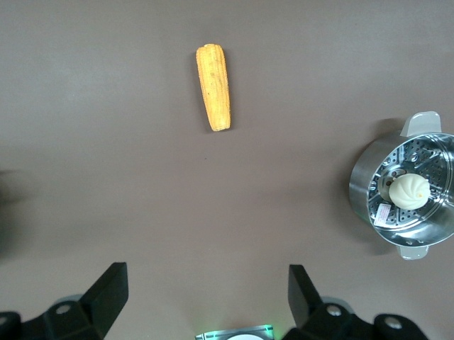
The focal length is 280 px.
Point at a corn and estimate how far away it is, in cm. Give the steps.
Pixel: (210, 58)
Edge pixels: (208, 44), (221, 130)
Apparent size = √((221 − 208)² + (130 − 44)²) = 87 px
Physical size ≈ 15.5 cm
Distance = focal length × physical size / apparent size = 280 × 15.5 / 87 = 49.9 cm
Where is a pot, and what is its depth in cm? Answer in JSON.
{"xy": [420, 150], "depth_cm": 59.3}
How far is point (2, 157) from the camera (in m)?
0.546
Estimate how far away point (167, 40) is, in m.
0.514
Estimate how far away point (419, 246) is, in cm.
56.5
